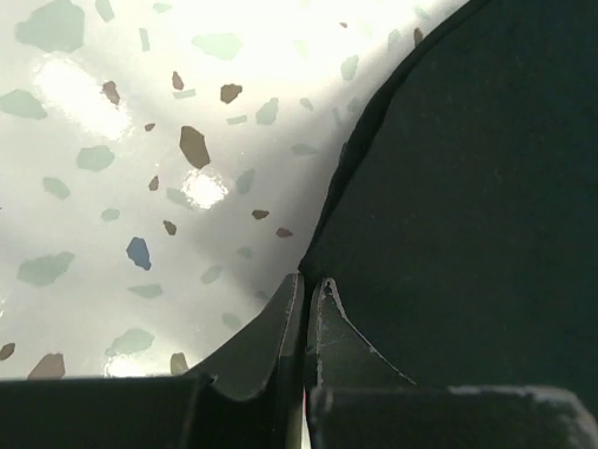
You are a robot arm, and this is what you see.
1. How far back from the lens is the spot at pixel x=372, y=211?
0.257 m
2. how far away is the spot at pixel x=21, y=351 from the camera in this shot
0.201 m
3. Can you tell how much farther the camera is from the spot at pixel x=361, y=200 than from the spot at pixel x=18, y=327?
0.055 m
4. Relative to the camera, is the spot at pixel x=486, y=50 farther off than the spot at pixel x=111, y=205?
yes
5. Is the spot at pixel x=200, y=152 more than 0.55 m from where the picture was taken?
no
